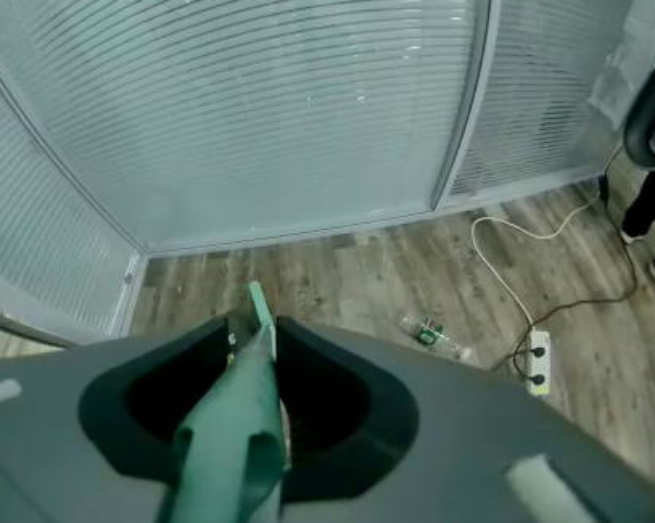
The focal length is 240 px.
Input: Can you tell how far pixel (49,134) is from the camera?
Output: 0.336 meters.
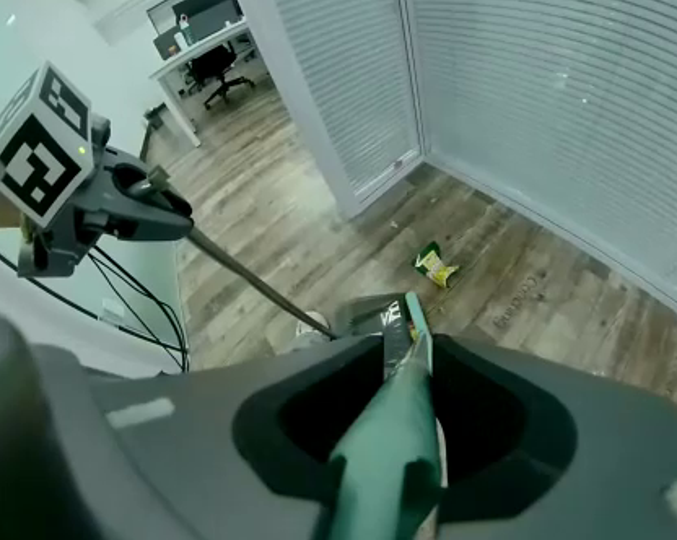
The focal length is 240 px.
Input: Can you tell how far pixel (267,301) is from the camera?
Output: 0.976 meters.
